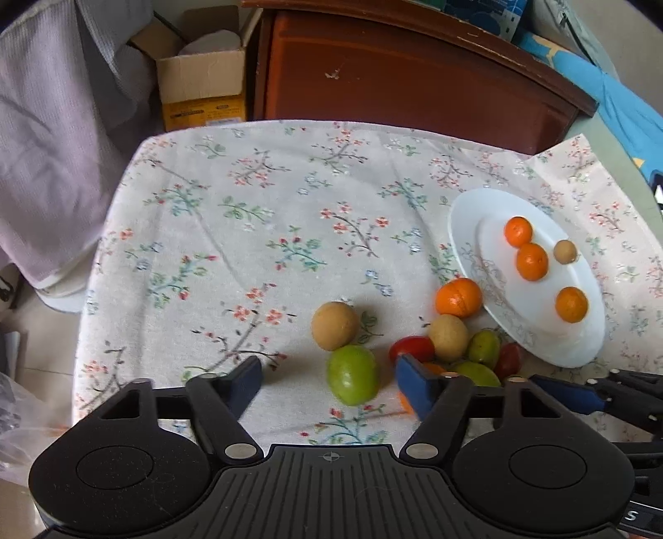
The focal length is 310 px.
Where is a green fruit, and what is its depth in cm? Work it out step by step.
Pixel: (353, 379)
Opposite edges: (350, 345), (355, 406)
Apparent size = √((355 - 350)² + (406 - 345)²) = 61 px
Physical size ≈ 3.3 cm
Distance from the camera = focal length × physical size / apparent size = 310 × 3.3 / 61 = 16.8 cm
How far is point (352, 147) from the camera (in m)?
0.305
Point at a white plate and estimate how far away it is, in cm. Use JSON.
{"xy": [464, 232], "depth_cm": 25.1}
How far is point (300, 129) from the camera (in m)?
0.302
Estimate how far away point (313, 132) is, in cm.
30.5
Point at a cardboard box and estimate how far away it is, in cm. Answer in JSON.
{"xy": [203, 87], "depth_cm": 34.0}
